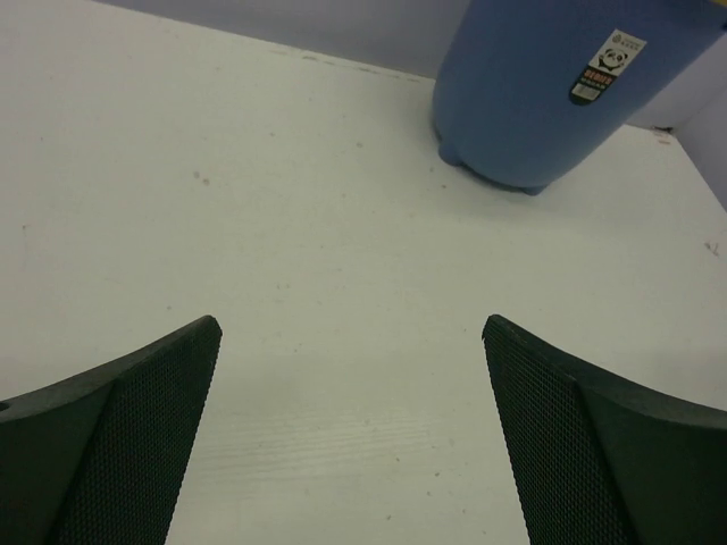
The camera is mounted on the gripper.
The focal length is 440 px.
How far ahead along the tool axis is the blue bin at (541, 78) from the TCP (millimetres)? No need to be exact.
=> Estimated 326 mm.
What is the lateral distance, with direction, from the gripper tips to the blue bin at (541, 78) (millimetres)? No need to be exact.
=> My estimate is 169 mm to the right.
